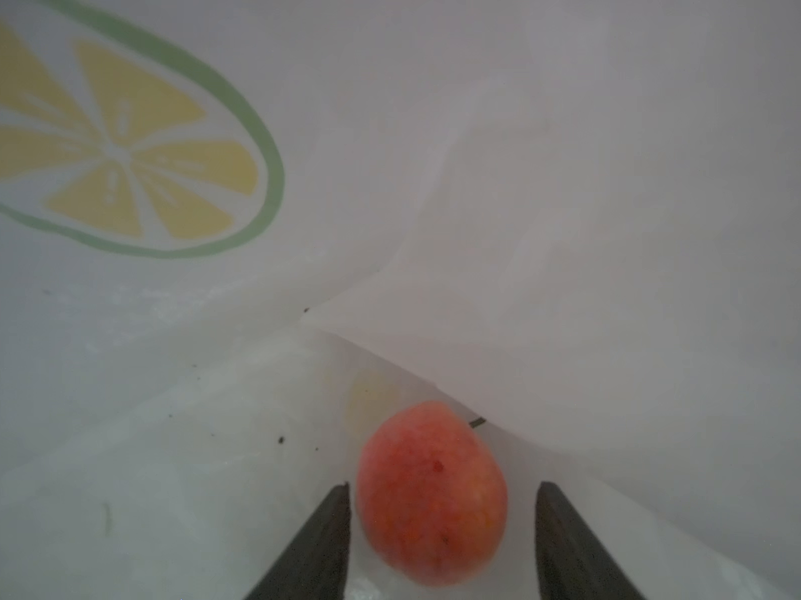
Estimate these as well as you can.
the round pinkish fruit near (430, 494) observed depth (cm): 10
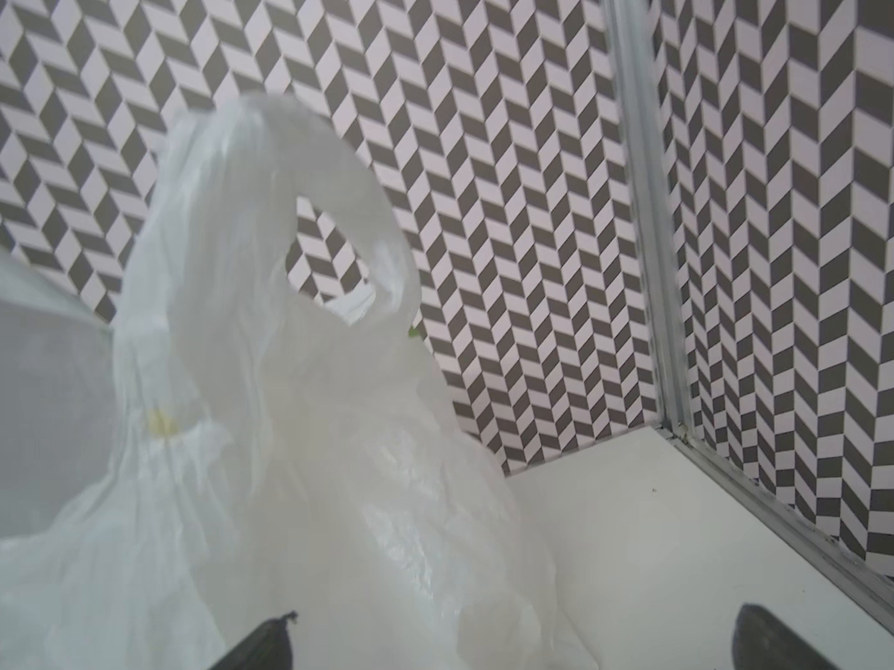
the bag near (236, 454) observed depth (cm): 14
